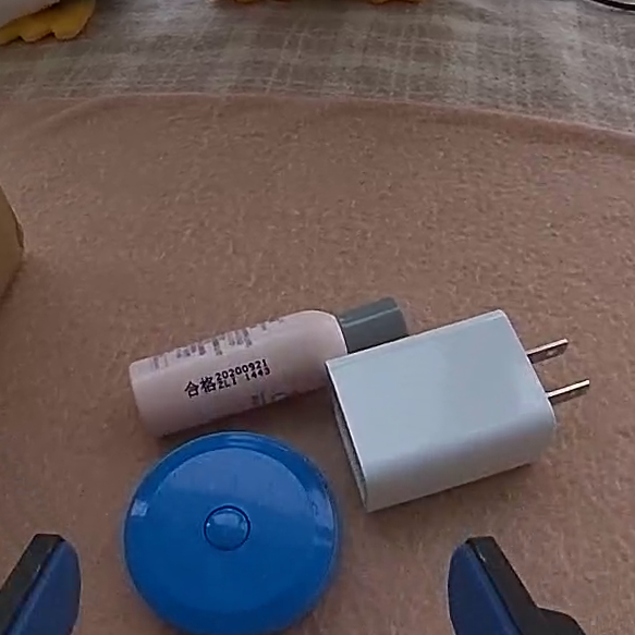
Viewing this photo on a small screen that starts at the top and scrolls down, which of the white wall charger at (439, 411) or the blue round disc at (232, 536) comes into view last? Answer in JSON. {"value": "the blue round disc"}
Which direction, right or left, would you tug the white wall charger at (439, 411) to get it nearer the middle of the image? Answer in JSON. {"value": "left"}
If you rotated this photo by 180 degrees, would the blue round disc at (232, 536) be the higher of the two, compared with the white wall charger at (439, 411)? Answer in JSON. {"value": "yes"}
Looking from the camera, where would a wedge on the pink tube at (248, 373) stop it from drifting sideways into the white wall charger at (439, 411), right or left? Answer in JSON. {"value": "right"}
